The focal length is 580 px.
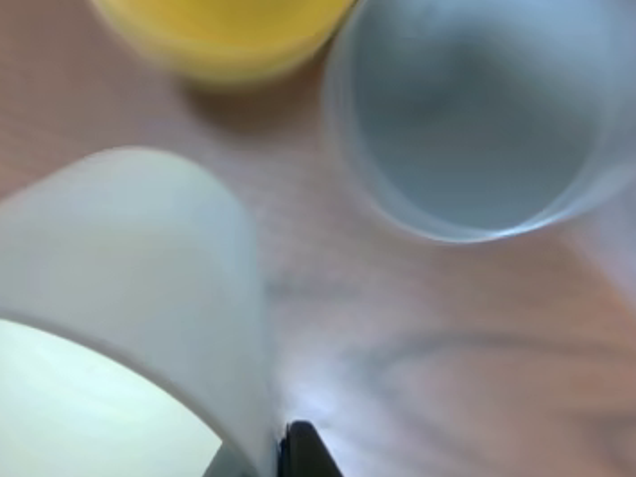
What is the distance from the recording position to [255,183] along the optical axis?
0.790 feet

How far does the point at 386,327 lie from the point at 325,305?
0.095 ft

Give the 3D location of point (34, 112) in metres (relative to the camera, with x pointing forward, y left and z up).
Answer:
(0.229, 0.116, 0.052)

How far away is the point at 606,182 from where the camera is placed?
243mm

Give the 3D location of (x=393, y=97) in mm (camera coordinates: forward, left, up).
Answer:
(232, -29, 55)

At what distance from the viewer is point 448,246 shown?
0.823ft

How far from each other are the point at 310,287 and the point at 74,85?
0.129 m

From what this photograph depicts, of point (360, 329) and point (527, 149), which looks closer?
point (527, 149)

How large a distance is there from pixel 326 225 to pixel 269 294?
0.041 meters

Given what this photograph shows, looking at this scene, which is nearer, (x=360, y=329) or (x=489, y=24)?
(x=489, y=24)

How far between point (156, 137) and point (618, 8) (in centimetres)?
18.1

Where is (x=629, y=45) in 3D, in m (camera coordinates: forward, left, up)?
(0.227, -0.115, 0.071)

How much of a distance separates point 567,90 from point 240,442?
0.665 ft

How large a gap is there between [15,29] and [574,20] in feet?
0.700

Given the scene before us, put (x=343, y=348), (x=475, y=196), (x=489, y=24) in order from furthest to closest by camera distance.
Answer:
(x=343, y=348) > (x=475, y=196) > (x=489, y=24)

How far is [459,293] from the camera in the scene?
25.8 centimetres

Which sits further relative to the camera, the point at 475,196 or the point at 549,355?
the point at 549,355

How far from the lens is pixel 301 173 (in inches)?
9.44

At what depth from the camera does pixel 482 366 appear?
26.9cm

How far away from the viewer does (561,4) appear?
0.730 feet

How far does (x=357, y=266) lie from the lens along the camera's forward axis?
0.831 feet

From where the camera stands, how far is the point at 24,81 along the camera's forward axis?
0.738 ft

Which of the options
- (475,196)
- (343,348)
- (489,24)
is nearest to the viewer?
(489,24)
